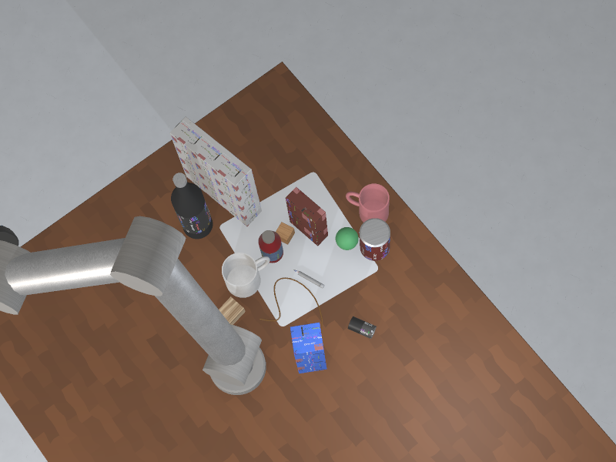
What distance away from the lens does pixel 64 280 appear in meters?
2.226

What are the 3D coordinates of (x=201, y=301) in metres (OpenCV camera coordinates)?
(-0.212, 0.140, 2.377)

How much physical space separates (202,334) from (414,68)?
183.1cm

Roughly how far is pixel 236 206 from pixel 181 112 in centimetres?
121.9

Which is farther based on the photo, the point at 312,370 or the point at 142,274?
the point at 312,370

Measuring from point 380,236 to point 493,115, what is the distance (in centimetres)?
127.4

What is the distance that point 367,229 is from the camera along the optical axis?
284.9cm

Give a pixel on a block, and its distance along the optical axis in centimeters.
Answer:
(285, 232), 293.6 centimeters

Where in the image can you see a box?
[306,216]

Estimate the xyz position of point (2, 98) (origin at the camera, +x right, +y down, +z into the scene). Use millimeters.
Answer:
(-1043, -451, 4086)

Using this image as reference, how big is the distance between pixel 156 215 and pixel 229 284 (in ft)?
0.990

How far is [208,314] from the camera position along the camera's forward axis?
2433mm

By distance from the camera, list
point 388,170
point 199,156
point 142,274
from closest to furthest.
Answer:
point 142,274, point 199,156, point 388,170

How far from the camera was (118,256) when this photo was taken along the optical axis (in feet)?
7.077

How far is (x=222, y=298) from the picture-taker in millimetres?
2926

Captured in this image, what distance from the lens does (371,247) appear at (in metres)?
2.842

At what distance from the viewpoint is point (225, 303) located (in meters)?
2.890

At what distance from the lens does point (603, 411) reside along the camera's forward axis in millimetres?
3617

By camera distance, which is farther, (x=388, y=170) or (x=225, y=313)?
(x=388, y=170)
